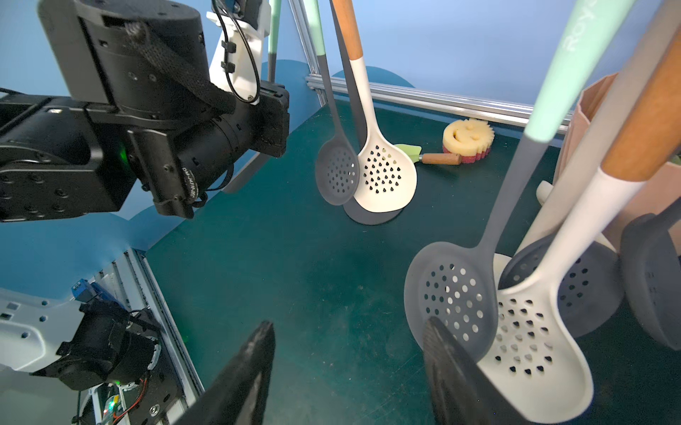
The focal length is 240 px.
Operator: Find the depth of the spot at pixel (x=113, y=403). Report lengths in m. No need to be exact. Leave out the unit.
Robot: 0.37
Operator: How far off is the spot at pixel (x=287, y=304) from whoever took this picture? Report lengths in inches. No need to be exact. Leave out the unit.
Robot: 17
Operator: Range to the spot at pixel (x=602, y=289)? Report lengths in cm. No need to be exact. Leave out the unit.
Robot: 21
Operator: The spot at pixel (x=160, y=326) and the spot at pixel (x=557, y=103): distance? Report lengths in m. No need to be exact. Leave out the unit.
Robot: 0.61
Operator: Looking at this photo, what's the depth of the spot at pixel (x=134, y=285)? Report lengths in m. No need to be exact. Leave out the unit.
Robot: 0.53
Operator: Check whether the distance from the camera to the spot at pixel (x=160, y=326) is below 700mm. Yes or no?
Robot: Yes.
